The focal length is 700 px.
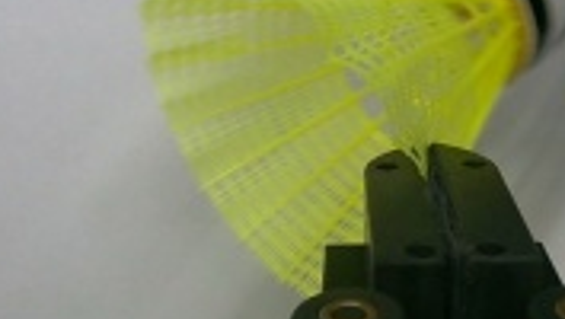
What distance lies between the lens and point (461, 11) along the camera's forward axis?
12.9 cm

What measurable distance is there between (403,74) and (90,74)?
105mm

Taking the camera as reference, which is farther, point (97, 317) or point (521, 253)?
point (97, 317)

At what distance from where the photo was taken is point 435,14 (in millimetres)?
123

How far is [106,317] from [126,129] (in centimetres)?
4.9

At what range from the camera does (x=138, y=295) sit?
0.169 meters

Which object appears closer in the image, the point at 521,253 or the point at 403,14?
the point at 521,253

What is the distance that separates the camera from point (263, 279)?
166 millimetres

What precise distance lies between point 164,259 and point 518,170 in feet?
0.295

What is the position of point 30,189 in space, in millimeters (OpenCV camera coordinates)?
(-63, 8, 185)

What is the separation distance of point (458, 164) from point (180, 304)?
0.085 m

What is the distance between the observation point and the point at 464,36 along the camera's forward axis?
12.6 cm

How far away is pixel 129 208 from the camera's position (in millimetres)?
179

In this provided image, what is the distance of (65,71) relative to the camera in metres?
0.198

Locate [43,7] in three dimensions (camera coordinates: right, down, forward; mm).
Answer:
(-65, -41, 208)

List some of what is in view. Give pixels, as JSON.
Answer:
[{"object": "yellow shuttlecock", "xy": [339, 74]}]

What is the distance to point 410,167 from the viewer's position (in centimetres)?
11.4
